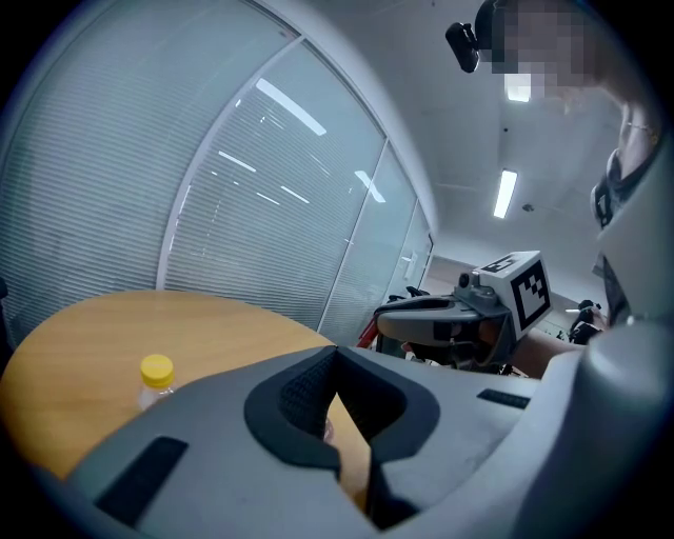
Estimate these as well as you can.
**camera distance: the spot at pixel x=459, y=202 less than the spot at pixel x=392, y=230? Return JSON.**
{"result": false}

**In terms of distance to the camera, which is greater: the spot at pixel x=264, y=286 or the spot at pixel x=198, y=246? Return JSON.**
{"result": "spot at pixel x=264, y=286"}

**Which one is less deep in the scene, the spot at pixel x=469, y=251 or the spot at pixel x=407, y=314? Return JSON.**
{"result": "spot at pixel x=407, y=314"}

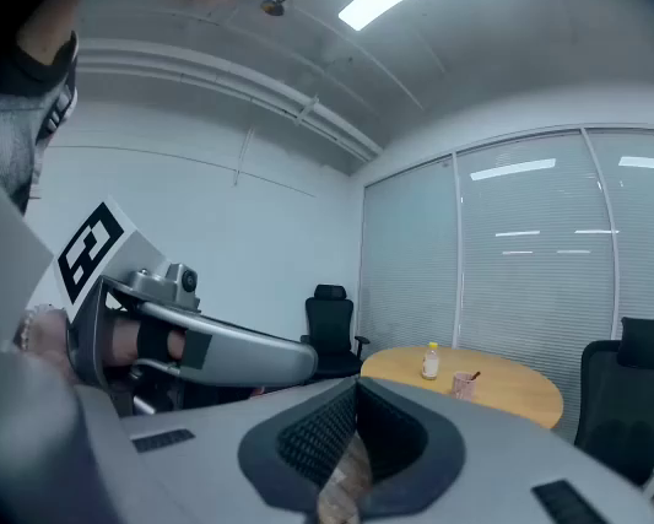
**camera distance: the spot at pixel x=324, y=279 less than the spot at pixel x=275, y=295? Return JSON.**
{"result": false}

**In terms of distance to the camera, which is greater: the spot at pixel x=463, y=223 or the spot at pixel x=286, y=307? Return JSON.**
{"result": "spot at pixel x=286, y=307"}

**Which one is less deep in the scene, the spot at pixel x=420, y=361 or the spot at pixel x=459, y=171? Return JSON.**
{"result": "spot at pixel x=420, y=361"}

